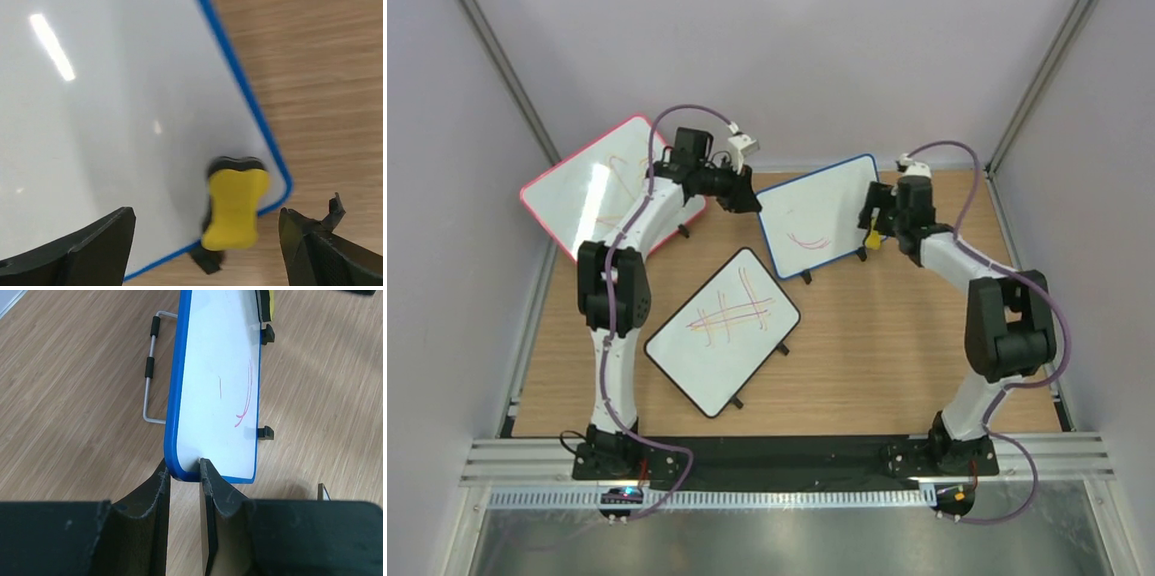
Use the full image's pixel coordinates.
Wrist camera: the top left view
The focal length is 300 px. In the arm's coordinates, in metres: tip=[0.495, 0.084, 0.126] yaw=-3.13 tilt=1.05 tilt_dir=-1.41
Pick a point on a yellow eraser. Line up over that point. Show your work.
Yellow eraser: pixel (233, 203)
Spot straight below the gripper: (226, 218)
Gap right in the picture ≈ 0.006 m
Gap up in the picture ≈ 0.010 m
Picture right, in the arm's axes = (cos(yaw), sin(yaw)) = (cos(-3.13), sin(-3.13)) = (-1.000, -0.012)
Picture up, in the arm's axes = (-sin(yaw), cos(yaw)) = (0.012, -1.000)
Move = gap right · picture right + gap up · picture up = 0.006 · (-1.000, -0.012) + 0.010 · (0.012, -1.000) = (-0.006, -0.010) m
Target = tip + move = (0.495, 0.084) + (-0.006, -0.010) = (0.489, 0.074) m
Distance to move = √((-0.006)² + (-0.010)²) = 0.012 m
Lined up already (within 0.02 m)? 0.012 < 0.02, so yes
